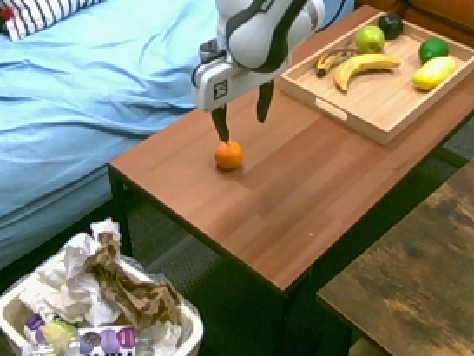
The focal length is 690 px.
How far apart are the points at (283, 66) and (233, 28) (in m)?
0.27
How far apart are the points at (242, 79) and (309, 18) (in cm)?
19.5
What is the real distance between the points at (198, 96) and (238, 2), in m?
0.18
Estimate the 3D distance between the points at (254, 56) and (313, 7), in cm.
12.9
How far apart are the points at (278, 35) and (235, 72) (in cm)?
21.3
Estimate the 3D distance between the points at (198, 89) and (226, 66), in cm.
5.9
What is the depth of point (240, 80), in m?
1.17
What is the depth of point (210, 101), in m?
1.14
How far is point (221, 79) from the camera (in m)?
1.13
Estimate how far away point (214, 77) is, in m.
1.12
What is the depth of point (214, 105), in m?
1.15
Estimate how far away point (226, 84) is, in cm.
114.5
